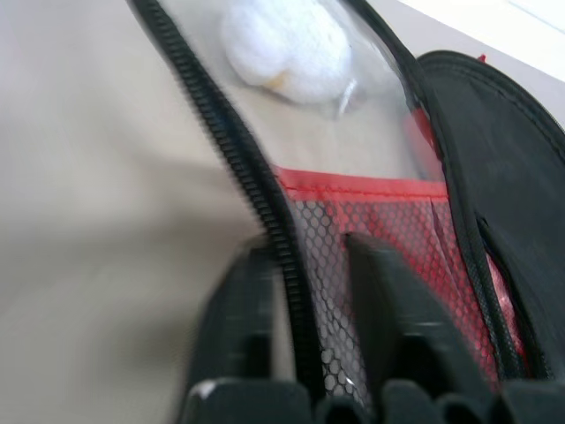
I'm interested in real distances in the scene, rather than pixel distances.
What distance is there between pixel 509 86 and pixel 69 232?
1.065 ft

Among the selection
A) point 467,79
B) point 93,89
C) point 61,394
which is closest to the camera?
point 61,394

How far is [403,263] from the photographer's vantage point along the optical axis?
0.260 feet

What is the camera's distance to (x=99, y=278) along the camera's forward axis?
4.29 inches

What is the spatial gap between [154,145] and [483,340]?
14.5cm

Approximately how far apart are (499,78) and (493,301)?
224 millimetres

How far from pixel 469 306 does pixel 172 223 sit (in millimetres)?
114

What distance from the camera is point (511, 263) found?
0.161 meters

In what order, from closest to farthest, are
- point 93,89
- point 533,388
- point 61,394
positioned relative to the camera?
1. point 533,388
2. point 61,394
3. point 93,89

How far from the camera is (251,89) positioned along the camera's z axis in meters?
0.177

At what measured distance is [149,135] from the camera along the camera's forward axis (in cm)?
14.2

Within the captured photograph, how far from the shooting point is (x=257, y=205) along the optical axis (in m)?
0.083

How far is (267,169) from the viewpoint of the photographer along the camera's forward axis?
8.3 cm

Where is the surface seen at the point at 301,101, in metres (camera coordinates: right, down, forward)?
(0.010, -0.059, 0.182)

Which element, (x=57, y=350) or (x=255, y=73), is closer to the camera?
(x=57, y=350)

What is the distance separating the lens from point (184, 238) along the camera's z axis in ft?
0.407

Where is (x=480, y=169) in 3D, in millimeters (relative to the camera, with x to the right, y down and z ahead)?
(121, -28, 211)

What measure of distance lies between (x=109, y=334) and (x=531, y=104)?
0.340m

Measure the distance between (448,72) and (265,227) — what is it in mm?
243

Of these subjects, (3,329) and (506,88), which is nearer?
(3,329)

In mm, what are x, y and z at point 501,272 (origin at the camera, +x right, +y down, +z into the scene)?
(97, 26, 152)

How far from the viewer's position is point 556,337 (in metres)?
0.151

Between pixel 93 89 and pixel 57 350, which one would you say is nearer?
pixel 57 350
